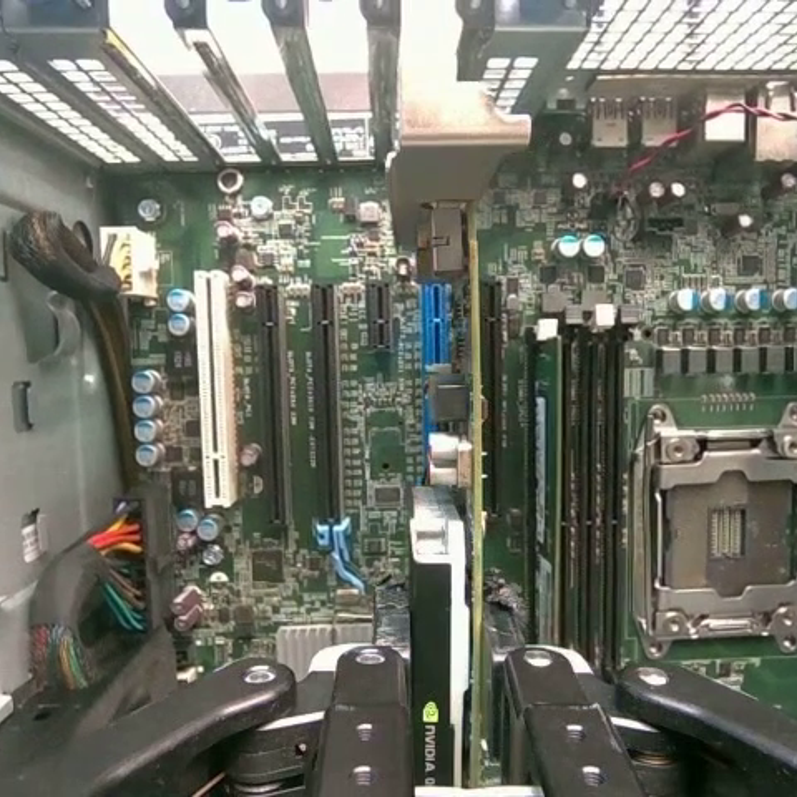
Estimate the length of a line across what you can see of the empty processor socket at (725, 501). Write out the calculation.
Physical size ≈ 8.4 cm
Edges: (725, 429), (725, 636)
Size in the image = 636 − 429 = 207 px
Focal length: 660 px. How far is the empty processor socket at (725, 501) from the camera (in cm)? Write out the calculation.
Depth = focal length × physical size ÷ size in the image = 660 × 8.4 ÷ 207 = 26.8 cm
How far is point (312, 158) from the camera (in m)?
0.233
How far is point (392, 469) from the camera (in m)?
0.254
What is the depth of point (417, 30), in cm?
14.1
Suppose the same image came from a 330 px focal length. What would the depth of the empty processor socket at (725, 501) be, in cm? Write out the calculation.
Depth = focal length × physical size ÷ size in the image = 330 × 8.4 ÷ 207 = 13.4 cm
